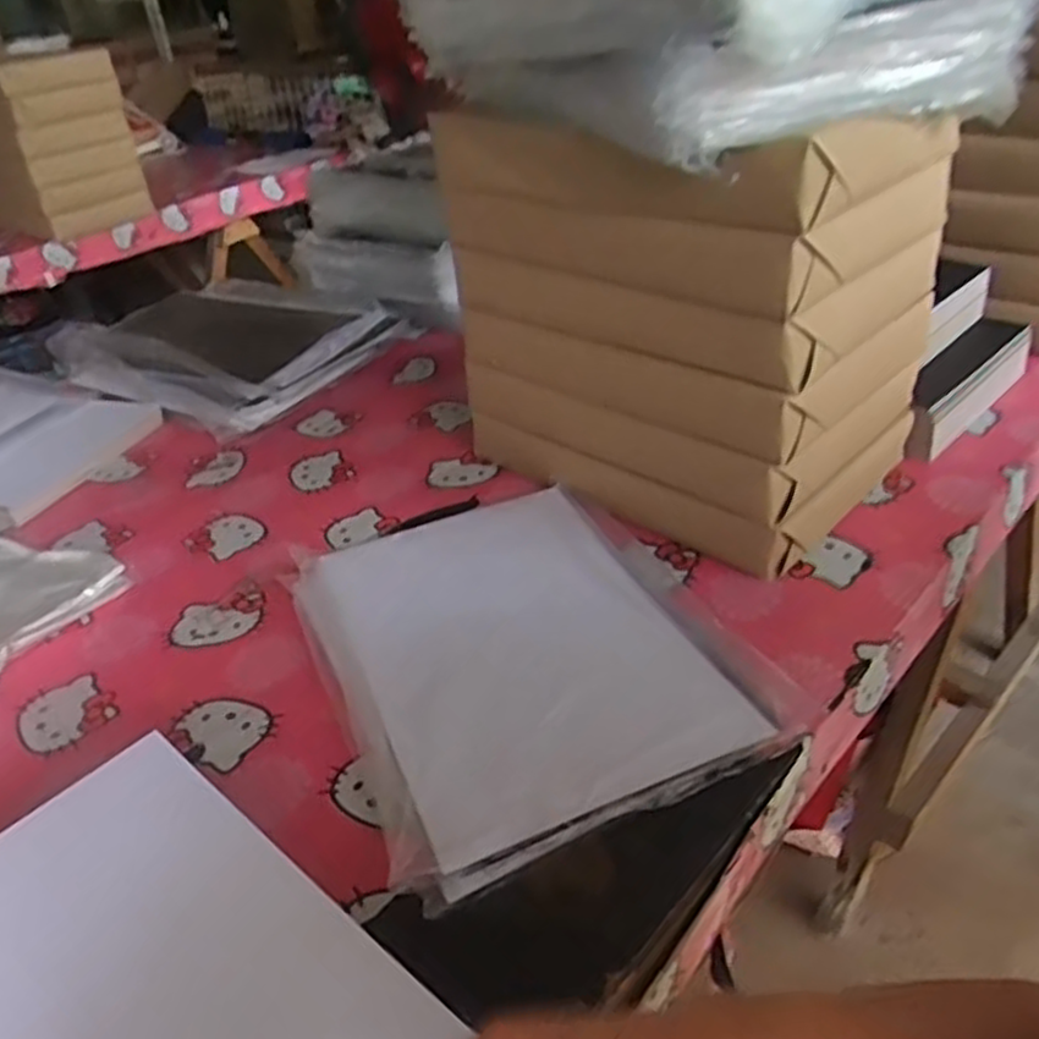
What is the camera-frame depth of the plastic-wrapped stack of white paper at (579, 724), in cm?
71.8
